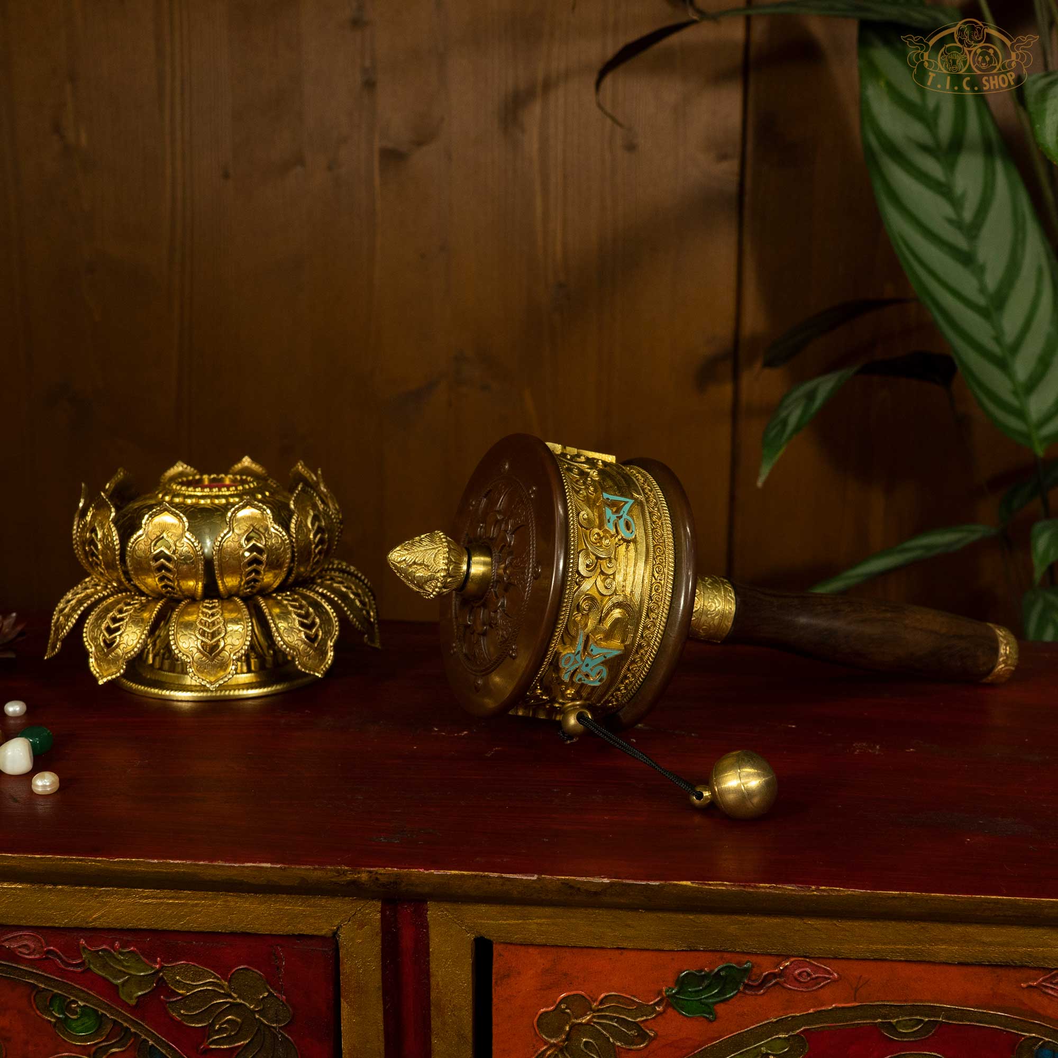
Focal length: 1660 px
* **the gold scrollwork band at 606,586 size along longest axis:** 7.8 cm
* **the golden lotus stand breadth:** 10.8 cm
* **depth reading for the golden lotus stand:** 58.2 cm
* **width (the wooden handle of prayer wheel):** 2.3 cm
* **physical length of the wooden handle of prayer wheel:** 11.6 cm
